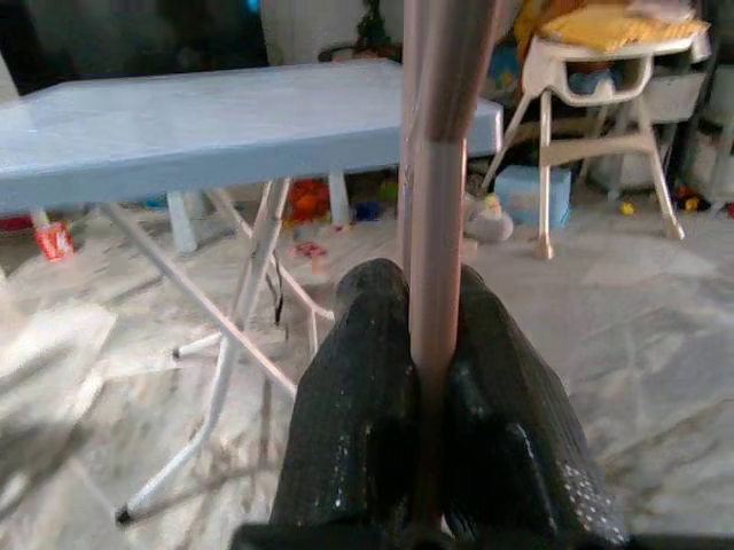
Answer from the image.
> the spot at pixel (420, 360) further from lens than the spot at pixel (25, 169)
nope
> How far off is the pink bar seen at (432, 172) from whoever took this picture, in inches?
2.4 inches
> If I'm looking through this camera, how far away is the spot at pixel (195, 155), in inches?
17.3 inches
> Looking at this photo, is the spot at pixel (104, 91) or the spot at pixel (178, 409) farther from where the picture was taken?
the spot at pixel (178, 409)
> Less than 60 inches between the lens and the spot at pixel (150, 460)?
yep
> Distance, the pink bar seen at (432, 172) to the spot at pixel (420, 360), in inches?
1.0 inches
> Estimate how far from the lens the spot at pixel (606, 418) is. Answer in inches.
39.9 inches
